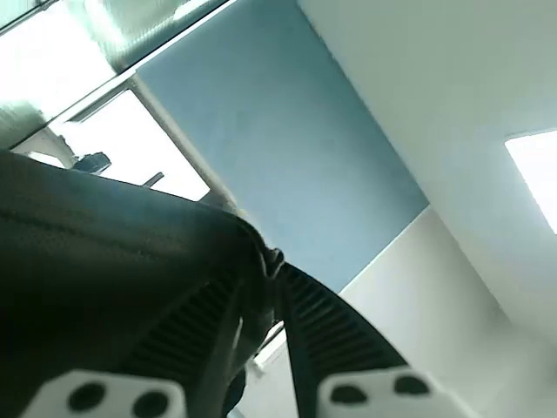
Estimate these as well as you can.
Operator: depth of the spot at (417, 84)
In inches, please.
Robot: 84.0 inches
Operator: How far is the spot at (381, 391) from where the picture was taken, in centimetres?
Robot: 7.3 centimetres
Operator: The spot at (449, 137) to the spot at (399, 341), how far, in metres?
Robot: 1.589 metres
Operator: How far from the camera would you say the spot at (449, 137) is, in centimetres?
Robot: 220.4 centimetres
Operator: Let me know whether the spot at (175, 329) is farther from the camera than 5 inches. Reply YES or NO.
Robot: NO
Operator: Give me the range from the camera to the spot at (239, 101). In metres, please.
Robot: 2.558 metres
